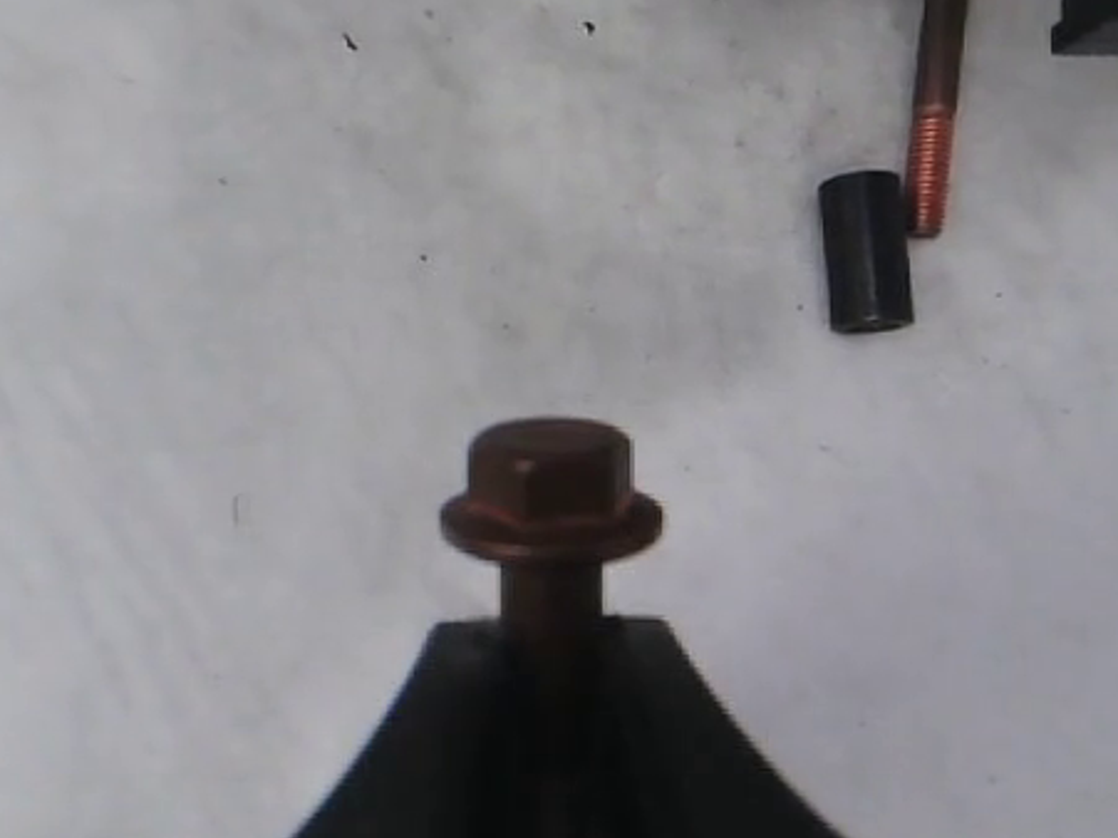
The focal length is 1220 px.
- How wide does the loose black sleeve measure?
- 1.7 cm.
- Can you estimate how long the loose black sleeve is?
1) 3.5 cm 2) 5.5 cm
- 1)
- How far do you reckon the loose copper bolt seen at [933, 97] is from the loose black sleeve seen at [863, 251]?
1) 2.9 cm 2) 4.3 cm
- 2)
